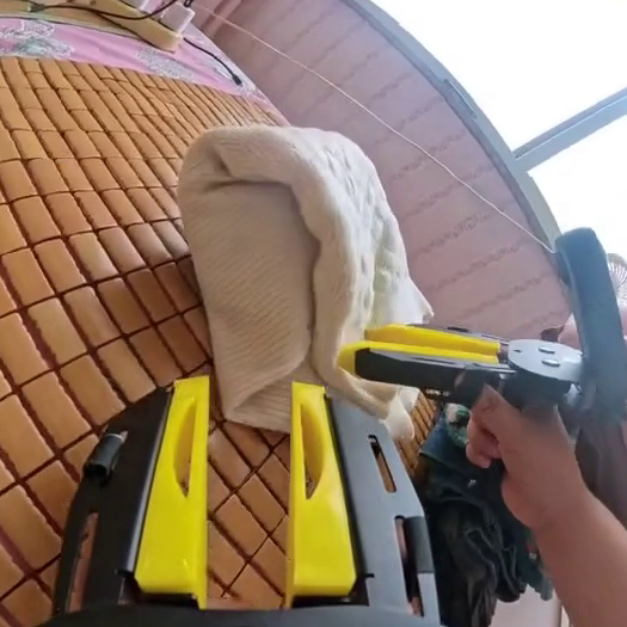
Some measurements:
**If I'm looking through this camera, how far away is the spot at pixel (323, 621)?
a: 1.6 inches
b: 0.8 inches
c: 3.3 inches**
a

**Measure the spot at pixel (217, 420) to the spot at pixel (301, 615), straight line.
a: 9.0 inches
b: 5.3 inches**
b

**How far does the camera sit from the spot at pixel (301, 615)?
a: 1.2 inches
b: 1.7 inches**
b

